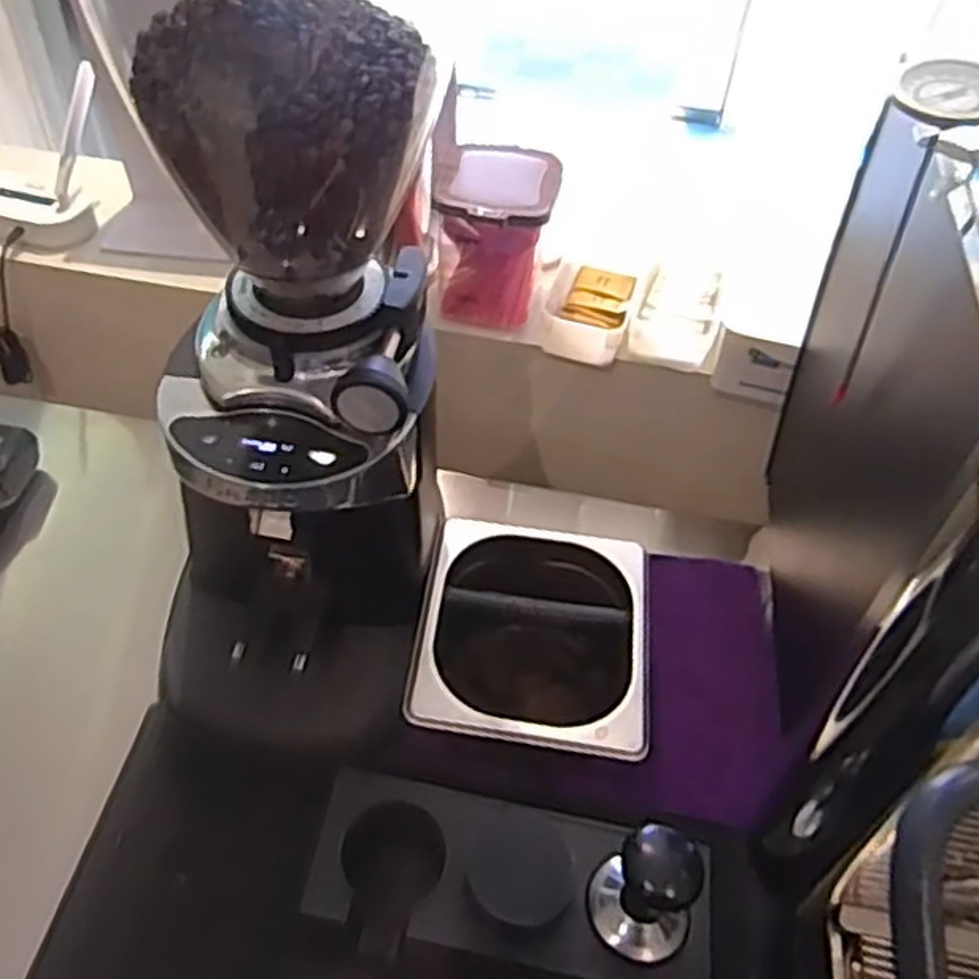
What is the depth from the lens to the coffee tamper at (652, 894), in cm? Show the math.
Edges: (650, 822), (650, 966)
True size across the line of sight ~ 8.1 cm
Size in pixels = 966 - 822 = 144 px
Focal length ~ 910 px
Distance from the camera = focal length * true size / size in pixels = 910 * 8.1 / 144 = 51.2 cm
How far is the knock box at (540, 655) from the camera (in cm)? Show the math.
Edges: (420, 622), (647, 658)
True size across the line of sight ~ 17.1 cm
Size in pixels = sqrt((647 - 420)**2 + (658 - 622)**2) = 230 px
Distance from the camera = focal length * true size / size in pixels = 910 * 17.1 / 230 = 67.7 cm
